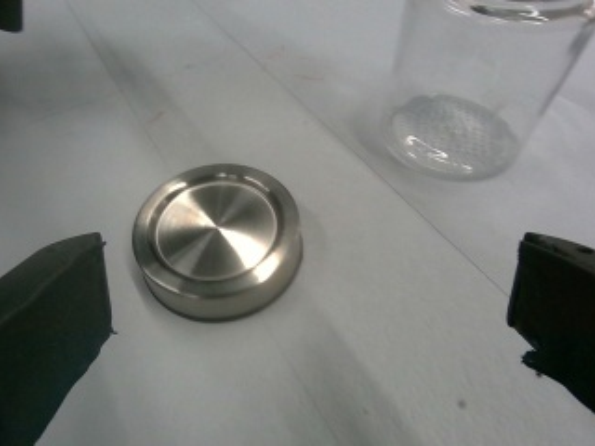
**Is the surface at (343,160) more distant from the camera than 12 inches? Answer yes or no.**
No

**Compare the depth of the surface at (121,179) and the surface at (582,326). Which is farther?**
The surface at (121,179)

**So how far away from us is the surface at (502,400) in this picture? No need to be exact.**
6 inches

**How far would I have to move to get from the surface at (378,251) to the surface at (502,400) in a straight line? No need to be exact.**
3 inches

